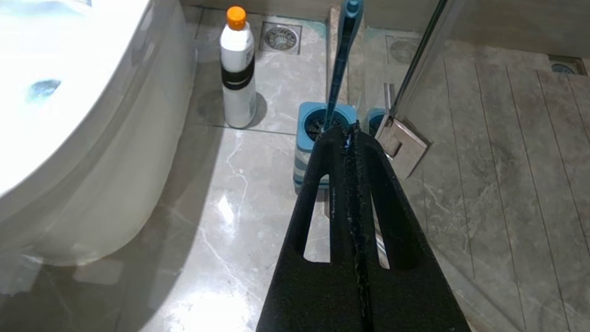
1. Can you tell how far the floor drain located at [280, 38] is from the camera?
The floor drain located at [280, 38] sits about 1006 mm away.
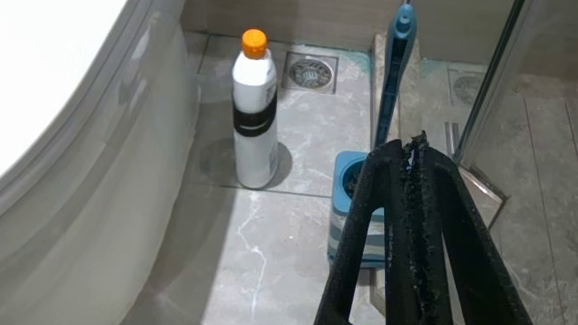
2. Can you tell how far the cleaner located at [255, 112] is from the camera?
The cleaner located at [255, 112] sits about 794 mm away.
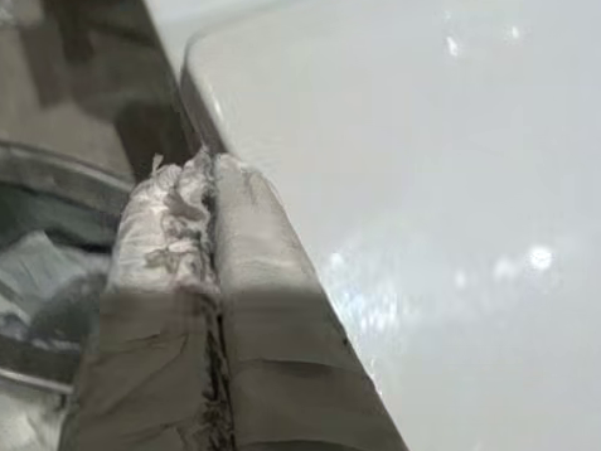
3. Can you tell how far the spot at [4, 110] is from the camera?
The spot at [4, 110] sits about 1018 mm away.
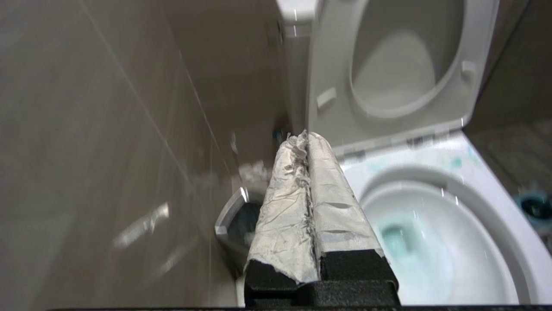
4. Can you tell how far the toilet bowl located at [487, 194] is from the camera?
The toilet bowl located at [487, 194] sits about 594 mm away.
